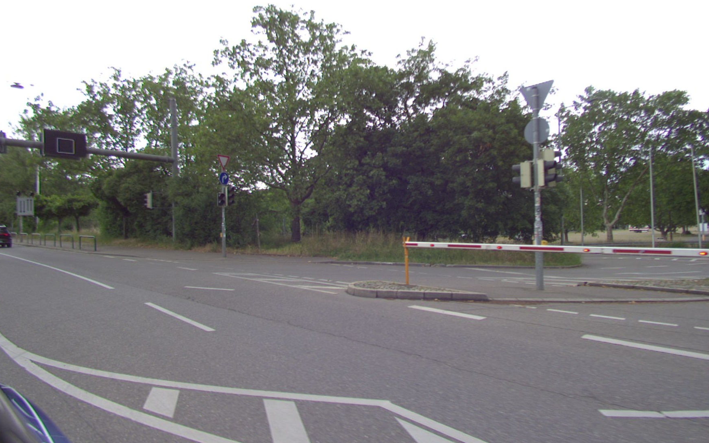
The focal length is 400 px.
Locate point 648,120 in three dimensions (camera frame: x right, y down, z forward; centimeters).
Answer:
(2495, -834, 3408)

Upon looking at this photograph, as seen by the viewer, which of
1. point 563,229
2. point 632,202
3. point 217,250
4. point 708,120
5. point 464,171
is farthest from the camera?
point 632,202

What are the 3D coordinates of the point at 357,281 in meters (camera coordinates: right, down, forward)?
(0.08, 1.64, 11.40)

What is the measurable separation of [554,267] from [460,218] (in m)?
4.48

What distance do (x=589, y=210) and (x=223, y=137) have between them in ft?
117

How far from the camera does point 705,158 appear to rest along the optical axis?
32939 millimetres

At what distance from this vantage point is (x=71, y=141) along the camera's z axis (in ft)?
68.7

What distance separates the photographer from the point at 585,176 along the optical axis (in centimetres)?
3718

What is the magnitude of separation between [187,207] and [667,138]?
38.6m

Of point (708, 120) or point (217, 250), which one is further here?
point (708, 120)

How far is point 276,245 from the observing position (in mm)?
22709

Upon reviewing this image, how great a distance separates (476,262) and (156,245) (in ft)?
65.0

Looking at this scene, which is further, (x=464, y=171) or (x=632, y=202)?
(x=632, y=202)

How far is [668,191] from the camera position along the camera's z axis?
3422 centimetres

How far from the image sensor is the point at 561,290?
30.1 feet

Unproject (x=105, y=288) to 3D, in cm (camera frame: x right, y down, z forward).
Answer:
(-630, 163, 1027)

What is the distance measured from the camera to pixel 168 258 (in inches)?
781

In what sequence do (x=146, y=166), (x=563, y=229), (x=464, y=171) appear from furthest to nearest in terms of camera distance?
(x=146, y=166), (x=563, y=229), (x=464, y=171)

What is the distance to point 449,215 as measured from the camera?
19572 millimetres

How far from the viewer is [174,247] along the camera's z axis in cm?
2391

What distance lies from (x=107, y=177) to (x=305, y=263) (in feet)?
68.3

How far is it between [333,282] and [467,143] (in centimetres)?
918

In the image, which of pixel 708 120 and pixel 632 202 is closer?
pixel 708 120
